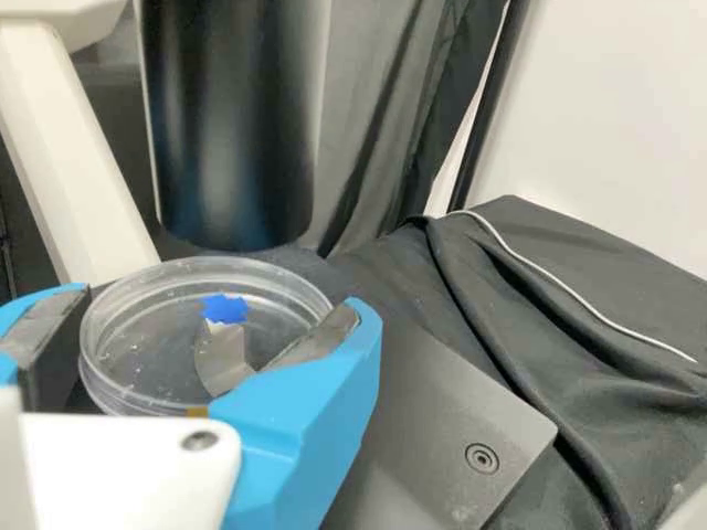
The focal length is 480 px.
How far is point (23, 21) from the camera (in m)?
0.249
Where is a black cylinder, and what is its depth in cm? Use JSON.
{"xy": [234, 66], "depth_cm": 10.9}
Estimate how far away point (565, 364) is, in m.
0.508
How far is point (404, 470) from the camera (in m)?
0.177
